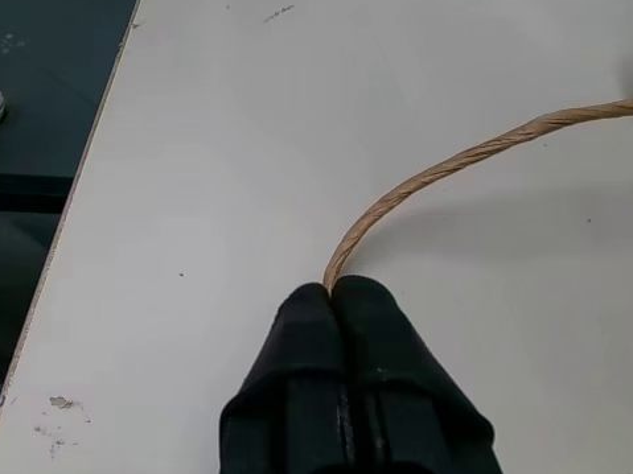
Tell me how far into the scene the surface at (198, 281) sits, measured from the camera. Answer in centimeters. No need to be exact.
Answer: 11
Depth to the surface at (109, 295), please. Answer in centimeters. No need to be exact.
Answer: 11
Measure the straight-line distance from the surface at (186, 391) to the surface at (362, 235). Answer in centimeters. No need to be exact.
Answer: 5
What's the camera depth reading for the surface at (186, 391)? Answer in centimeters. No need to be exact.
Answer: 10
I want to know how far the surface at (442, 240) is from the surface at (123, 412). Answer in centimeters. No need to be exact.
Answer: 7
